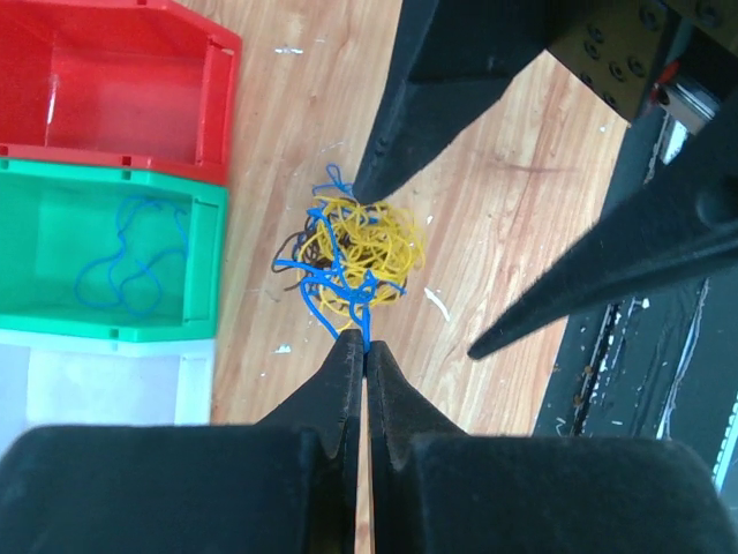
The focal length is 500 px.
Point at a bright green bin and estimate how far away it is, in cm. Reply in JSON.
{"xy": [37, 210], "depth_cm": 42.0}
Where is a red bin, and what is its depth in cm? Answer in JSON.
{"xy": [102, 75], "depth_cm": 42.1}
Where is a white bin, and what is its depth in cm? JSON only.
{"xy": [23, 380], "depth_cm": 42.4}
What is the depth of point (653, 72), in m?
0.122
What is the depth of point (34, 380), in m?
0.430
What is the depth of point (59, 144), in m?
0.422
